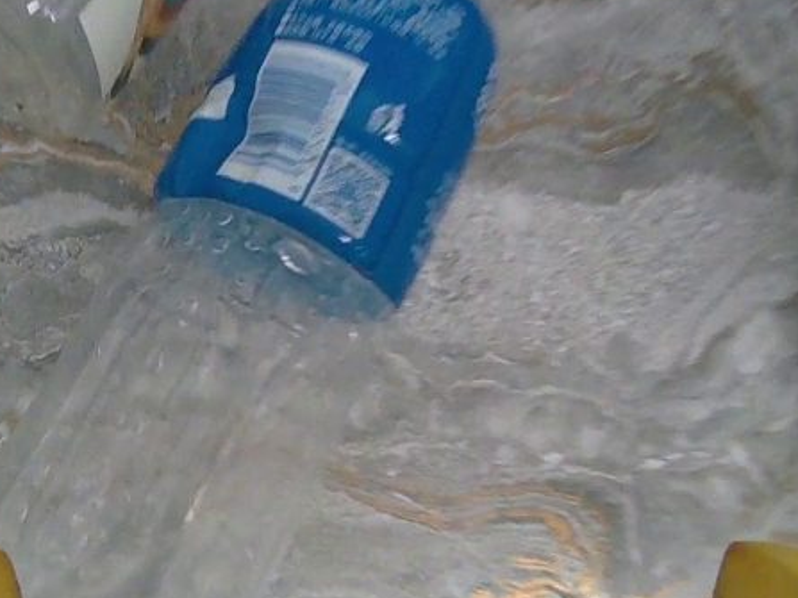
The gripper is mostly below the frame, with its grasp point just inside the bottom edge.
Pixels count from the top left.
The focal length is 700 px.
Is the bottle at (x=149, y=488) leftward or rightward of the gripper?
Left
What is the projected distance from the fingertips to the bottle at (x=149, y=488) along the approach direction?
0.077 metres
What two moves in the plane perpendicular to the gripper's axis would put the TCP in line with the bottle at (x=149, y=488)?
0.056 metres to the left / 0.046 metres down
